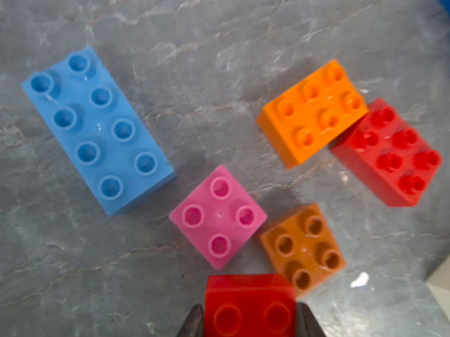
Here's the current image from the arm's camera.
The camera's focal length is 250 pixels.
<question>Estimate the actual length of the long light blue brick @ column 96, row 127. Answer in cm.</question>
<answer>6.4 cm.</answer>
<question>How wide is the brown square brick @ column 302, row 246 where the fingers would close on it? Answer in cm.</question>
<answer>3.1 cm.</answer>
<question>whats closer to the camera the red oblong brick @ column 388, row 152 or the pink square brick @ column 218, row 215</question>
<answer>The pink square brick.</answer>
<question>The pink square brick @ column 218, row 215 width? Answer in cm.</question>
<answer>3.2 cm.</answer>
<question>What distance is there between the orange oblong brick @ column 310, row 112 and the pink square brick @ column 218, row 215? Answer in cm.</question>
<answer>6.5 cm.</answer>
